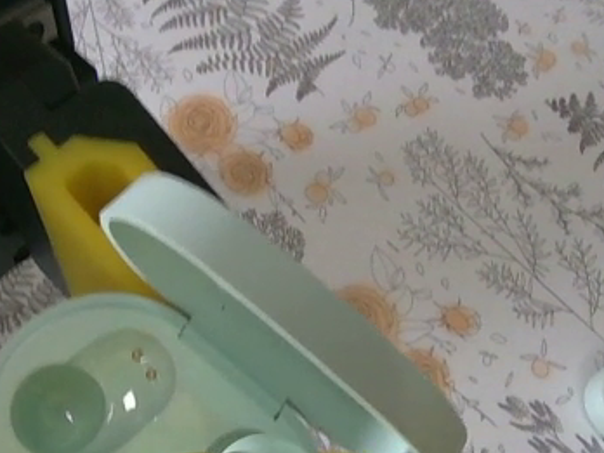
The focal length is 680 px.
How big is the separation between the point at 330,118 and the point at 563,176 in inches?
5.64

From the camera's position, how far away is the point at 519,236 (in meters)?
0.395

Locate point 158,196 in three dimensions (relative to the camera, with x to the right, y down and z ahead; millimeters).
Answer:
(-18, -4, 86)

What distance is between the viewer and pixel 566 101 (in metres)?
0.439

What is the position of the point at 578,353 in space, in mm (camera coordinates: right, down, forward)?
(147, 68, 370)

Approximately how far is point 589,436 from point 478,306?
84mm

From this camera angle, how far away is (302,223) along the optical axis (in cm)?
38.2

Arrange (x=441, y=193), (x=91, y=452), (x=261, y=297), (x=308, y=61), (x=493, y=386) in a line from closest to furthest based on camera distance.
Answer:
1. (x=261, y=297)
2. (x=91, y=452)
3. (x=493, y=386)
4. (x=441, y=193)
5. (x=308, y=61)

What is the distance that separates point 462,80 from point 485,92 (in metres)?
0.016

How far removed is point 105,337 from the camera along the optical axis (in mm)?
107

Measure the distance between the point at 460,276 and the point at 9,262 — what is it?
268 mm

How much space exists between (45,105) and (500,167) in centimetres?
33.7

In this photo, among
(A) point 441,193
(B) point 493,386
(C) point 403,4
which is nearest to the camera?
(B) point 493,386

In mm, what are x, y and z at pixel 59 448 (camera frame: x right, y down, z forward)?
(-37, 34, 101)

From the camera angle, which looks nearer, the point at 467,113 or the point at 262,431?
the point at 262,431

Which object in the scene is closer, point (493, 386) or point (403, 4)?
point (493, 386)

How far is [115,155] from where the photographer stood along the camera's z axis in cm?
12.2

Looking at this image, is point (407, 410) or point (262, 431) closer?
point (407, 410)

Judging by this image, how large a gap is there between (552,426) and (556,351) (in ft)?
0.130

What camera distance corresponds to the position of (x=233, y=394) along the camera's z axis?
109mm

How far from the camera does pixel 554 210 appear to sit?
1.328 feet

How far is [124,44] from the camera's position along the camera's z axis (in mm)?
417

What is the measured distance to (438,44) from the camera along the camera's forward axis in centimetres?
44.6
